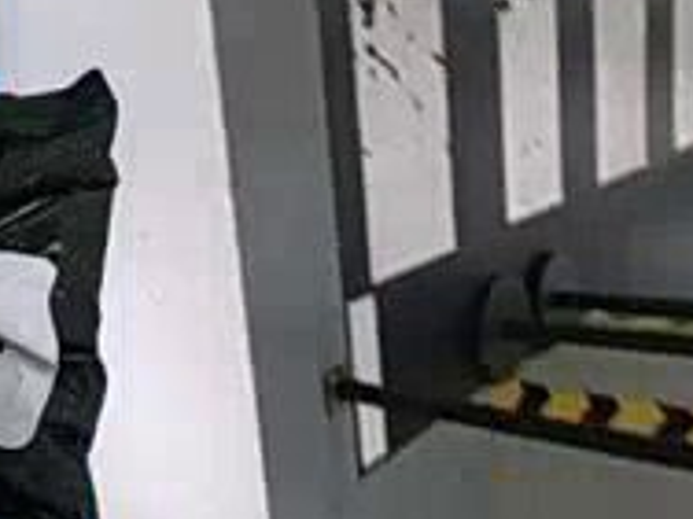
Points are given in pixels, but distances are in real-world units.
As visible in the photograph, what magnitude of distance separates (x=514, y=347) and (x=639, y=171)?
1300 mm

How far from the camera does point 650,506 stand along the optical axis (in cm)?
226.8

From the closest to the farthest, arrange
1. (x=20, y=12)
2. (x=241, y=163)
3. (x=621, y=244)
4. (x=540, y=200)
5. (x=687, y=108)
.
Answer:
(x=20, y=12), (x=241, y=163), (x=540, y=200), (x=621, y=244), (x=687, y=108)

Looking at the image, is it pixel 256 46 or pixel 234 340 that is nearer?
pixel 234 340

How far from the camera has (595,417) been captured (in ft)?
7.574

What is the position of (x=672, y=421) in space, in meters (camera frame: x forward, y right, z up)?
(2.218, 0.826, -0.422)

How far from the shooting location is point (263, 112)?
1586mm

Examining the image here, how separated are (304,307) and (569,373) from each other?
110.2cm

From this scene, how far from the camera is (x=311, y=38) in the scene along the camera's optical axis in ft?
5.562

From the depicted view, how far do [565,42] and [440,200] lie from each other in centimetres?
93.5

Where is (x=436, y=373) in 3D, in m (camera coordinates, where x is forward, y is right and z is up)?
(2.224, 0.232, -0.310)

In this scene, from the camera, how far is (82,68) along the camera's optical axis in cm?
36.1

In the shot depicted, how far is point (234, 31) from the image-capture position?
1507mm

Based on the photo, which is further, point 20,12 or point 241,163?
point 241,163

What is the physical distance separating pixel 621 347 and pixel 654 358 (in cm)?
36.5

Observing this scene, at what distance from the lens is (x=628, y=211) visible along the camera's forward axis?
11.094 feet

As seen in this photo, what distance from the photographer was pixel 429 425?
2.188 metres

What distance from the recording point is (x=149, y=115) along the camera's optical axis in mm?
397

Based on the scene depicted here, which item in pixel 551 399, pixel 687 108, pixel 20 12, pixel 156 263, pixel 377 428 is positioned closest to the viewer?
pixel 20 12

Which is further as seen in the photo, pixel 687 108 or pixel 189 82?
pixel 687 108

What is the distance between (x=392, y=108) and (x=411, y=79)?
0.373 feet

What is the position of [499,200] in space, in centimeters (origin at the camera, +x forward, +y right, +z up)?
(245.4, 43.3, 17.3)

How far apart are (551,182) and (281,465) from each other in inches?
58.54
